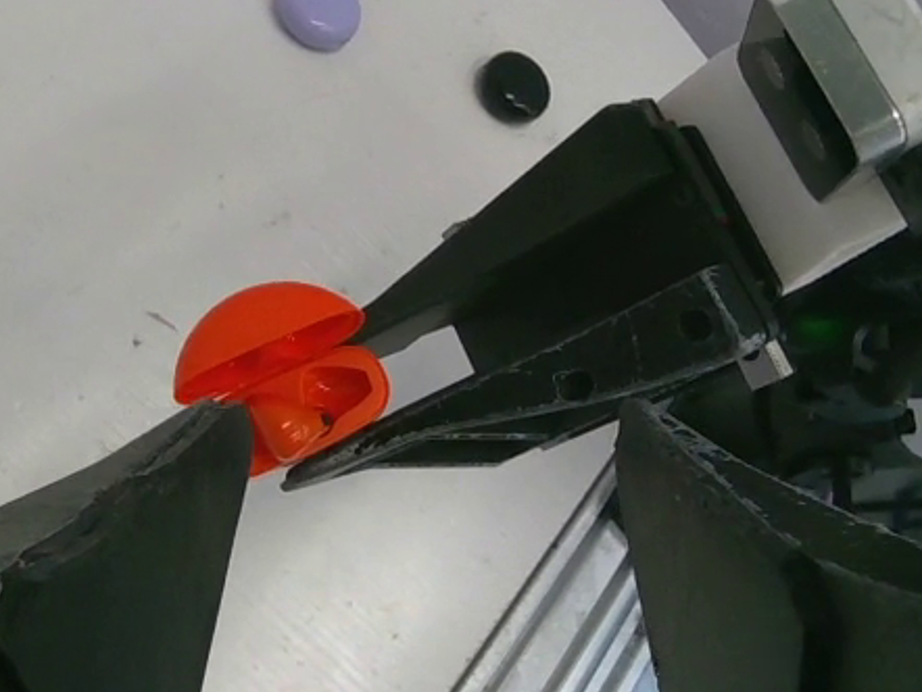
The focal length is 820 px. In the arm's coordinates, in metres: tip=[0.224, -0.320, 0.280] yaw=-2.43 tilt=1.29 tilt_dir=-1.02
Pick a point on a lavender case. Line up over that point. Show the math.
Lavender case: pixel (318, 9)
Where the gripper would land: (312, 467)
Error right in the picture ≈ 0.051 m
Error up in the picture ≈ 0.295 m
Picture right, in the arm's axes = (cos(yaw), sin(yaw)) = (cos(-2.43), sin(-2.43)) = (-0.757, -0.653)
Picture up, in the arm's axes = (-sin(yaw), cos(yaw)) = (0.653, -0.757)
Move = error right · picture right + error up · picture up = 0.051 · (-0.757, -0.653) + 0.295 · (0.653, -0.757) = (0.154, -0.257) m
Goal = tip + move = (0.224, -0.320) + (0.154, -0.257) = (0.378, -0.577) m
Distance to move = √(0.154² + (-0.257)²) = 0.300 m
Lined up to begin with (within 0.02 m)? 0.300 ≥ 0.02, so no
